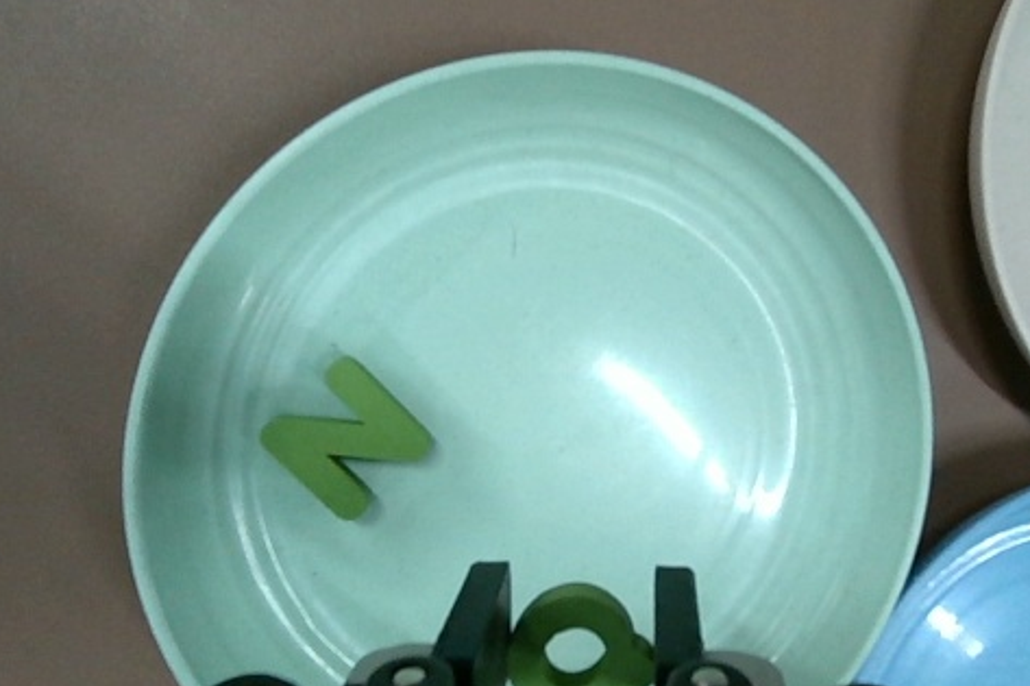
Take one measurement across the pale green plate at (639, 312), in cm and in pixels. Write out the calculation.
True span ≈ 19.2 cm
Edge pixels: (138, 375), (926, 378)
Span in the image = sqrt((926 - 138)^2 + (378 - 375)^2) = 788 px
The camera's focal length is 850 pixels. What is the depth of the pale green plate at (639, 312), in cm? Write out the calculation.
Depth = focal length * true span / span in the image = 850 * 19.2 / 788 = 20.7 cm
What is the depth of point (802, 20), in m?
0.242
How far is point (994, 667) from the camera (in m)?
0.273
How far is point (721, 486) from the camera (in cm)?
23.9
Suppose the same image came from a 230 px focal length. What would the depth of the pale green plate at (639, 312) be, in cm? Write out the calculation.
Depth = focal length * true span / span in the image = 230 * 19.2 / 788 = 5.6 cm
